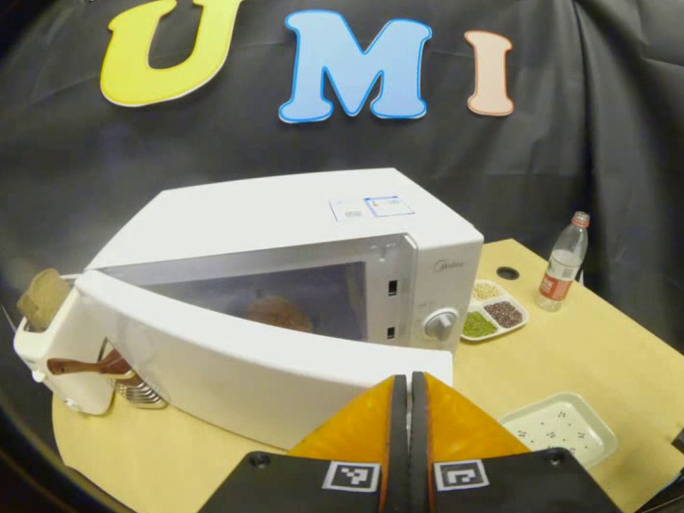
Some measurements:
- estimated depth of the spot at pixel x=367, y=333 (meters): 0.383
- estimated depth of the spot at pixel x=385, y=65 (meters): 0.555
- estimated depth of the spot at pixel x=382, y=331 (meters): 0.378
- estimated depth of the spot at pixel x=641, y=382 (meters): 0.297
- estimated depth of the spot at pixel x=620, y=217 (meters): 0.618
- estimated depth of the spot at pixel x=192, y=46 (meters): 0.426
